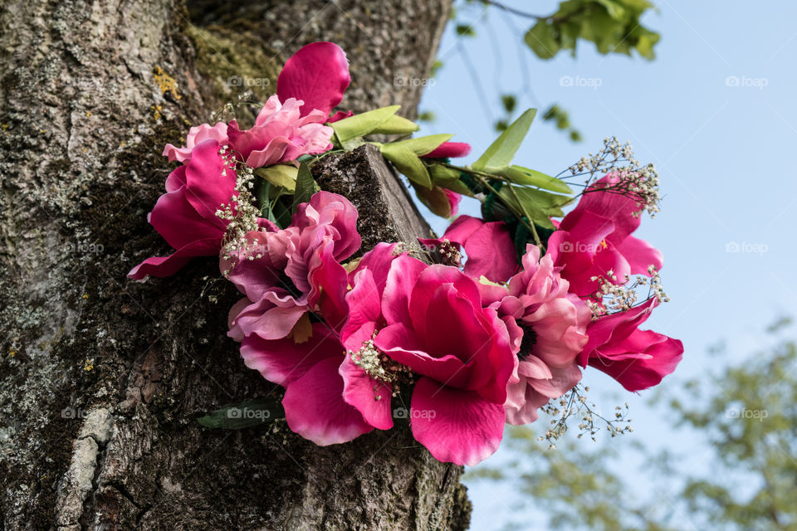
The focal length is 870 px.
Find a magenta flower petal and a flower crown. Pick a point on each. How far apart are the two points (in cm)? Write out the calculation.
Magenta flower petal: at (631, 348), depth ≈ 43.0 cm
Flower crown: at (423, 283), depth ≈ 38.7 cm
Offset across the image ≈ 10.8 cm
Depth offset = 43.0 - 38.7 = 4.3 cm
Straight-line distance = sqrt(offset across the image^2 + depth offset^2) = sqrt(10.8^2 + 4.3^2) = 11.6 cm
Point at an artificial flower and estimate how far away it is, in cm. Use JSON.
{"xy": [191, 210], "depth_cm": 42.6}
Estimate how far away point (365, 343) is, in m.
0.376
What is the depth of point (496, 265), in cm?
46.8
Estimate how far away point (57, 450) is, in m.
0.418
